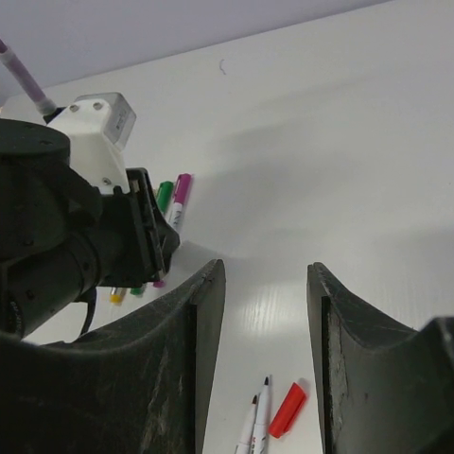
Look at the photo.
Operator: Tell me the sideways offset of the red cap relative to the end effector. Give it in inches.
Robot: right: 0.6 inches
